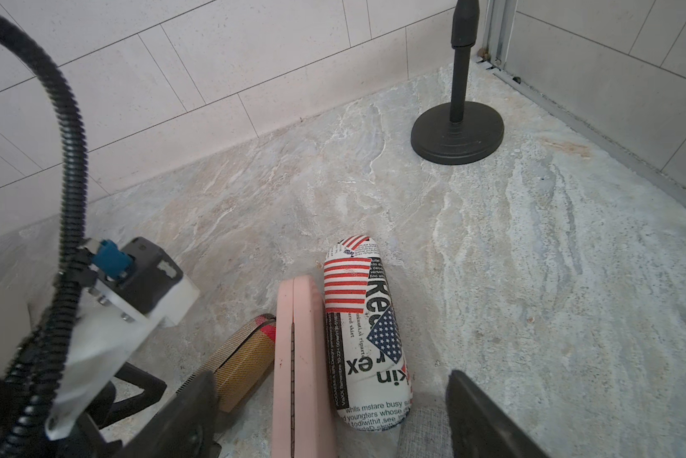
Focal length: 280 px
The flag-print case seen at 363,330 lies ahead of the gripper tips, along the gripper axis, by 10.6cm.
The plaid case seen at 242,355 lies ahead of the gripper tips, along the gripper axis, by 9.4cm.
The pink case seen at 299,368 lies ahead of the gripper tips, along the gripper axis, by 6.9cm.
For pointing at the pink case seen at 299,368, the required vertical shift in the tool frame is down.
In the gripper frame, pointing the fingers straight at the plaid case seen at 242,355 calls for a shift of 6.9cm left and 10.1cm down.
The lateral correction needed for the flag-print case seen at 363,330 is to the right.
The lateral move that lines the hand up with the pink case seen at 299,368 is 2.0cm left.
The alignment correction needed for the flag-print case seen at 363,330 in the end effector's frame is 2.8cm right and 8.8cm down.
